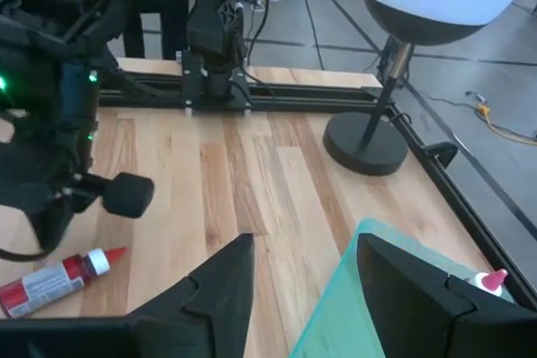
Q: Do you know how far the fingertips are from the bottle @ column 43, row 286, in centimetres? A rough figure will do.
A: Right now, the bottle @ column 43, row 286 is 32 centimetres from the gripper tips.
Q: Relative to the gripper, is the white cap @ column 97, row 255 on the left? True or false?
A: true
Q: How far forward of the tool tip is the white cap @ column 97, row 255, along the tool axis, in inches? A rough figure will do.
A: The approach depth from the fingertips to the white cap @ column 97, row 255 is about 8 inches.
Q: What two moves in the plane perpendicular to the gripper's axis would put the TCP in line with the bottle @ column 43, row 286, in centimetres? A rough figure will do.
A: Aligning the claw with the bottle @ column 43, row 286 in the gripper's own frame takes 23 centimetres to the left and 15 centimetres down.
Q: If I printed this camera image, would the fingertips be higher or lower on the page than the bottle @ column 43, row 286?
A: The fingertips are higher in the camera image.
